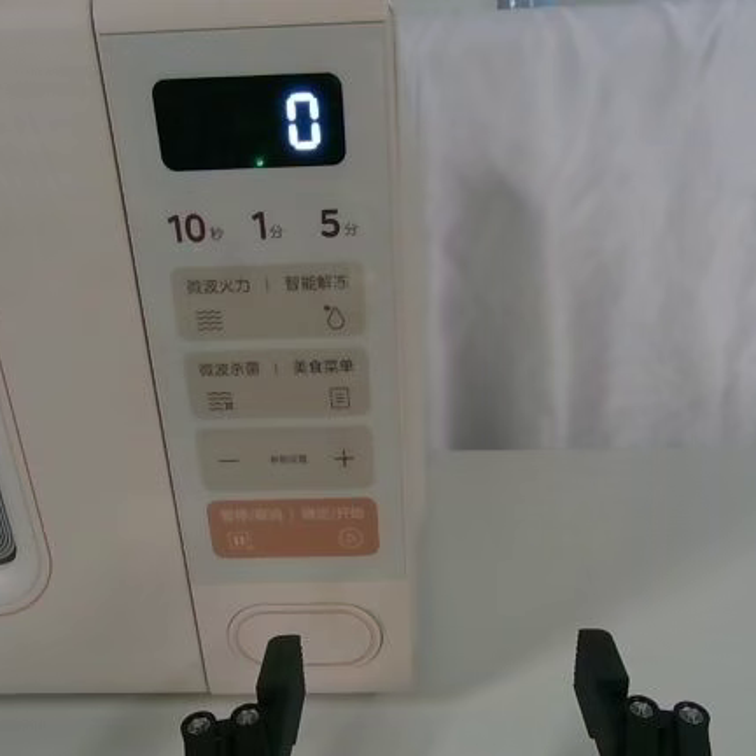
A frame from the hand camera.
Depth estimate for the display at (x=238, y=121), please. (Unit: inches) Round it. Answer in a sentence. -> The depth of the display at (x=238, y=121) is 7 in.
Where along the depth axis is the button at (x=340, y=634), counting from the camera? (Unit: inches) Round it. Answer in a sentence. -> The range from the camera to the button at (x=340, y=634) is 10 in.
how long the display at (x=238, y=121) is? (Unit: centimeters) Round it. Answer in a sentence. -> Taking its longest dimension, the display at (x=238, y=121) measures about 5 cm.
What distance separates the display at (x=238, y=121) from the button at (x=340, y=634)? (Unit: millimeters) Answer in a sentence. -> Going straight from the display at (x=238, y=121) to the button at (x=340, y=634) covers 177 mm.
